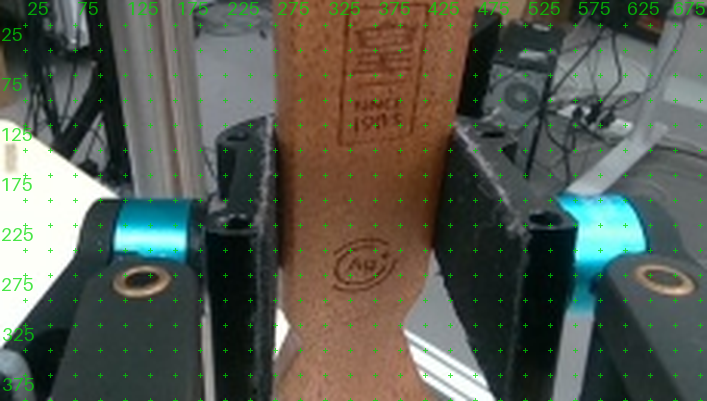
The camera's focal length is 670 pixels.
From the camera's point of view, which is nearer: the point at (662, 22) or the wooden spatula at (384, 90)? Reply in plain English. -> Looks like the wooden spatula at (384, 90).
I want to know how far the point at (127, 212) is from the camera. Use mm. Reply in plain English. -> That's 83 mm.
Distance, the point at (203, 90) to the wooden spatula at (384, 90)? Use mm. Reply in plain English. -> About 2170 mm.
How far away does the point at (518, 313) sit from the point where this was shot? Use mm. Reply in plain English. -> It's about 79 mm away.
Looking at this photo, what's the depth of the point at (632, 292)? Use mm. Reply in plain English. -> Around 70 mm.
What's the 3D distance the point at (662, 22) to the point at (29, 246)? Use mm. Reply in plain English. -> That's roughly 2516 mm.
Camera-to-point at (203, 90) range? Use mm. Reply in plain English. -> It's 2168 mm away.
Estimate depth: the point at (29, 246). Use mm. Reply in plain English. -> Approximately 584 mm.
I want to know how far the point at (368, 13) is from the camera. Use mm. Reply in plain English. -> Approximately 82 mm.
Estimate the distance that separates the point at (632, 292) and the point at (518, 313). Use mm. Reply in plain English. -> 13 mm or so.
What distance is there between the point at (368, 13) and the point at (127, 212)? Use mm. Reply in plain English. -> Best guess: 40 mm.
